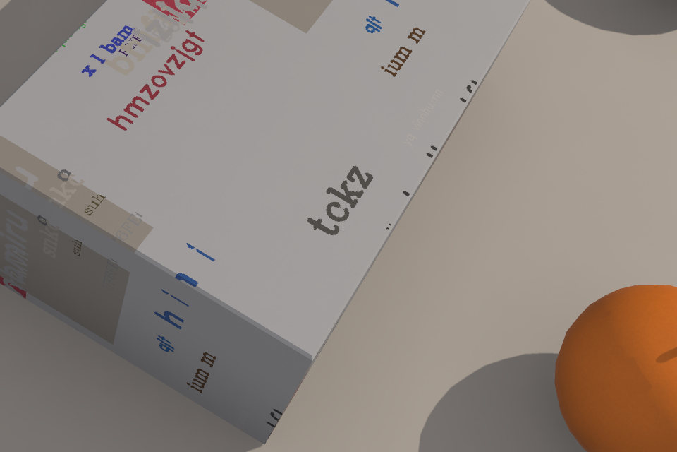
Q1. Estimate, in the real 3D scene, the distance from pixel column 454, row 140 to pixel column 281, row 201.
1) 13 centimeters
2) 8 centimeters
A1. 1

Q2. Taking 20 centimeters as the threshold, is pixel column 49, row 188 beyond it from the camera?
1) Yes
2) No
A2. 1

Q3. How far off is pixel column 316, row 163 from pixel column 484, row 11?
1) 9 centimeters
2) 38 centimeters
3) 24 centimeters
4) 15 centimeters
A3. 1

